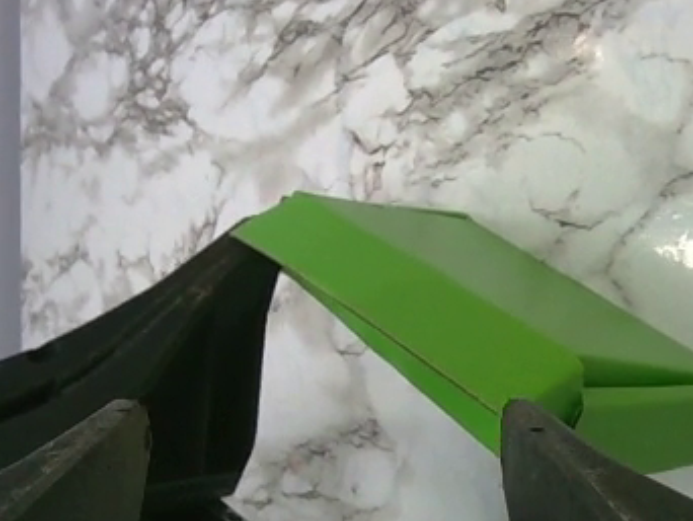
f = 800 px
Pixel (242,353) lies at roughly 25.6cm from the camera.
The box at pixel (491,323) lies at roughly 18.1cm from the camera.
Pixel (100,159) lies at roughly 61.2cm from the camera.
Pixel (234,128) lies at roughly 44.9cm from the camera.
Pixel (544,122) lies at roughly 27.8cm from the camera.
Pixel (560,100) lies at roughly 27.3cm from the camera.
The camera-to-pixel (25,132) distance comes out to 77.3cm.
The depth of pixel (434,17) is 32.4cm.
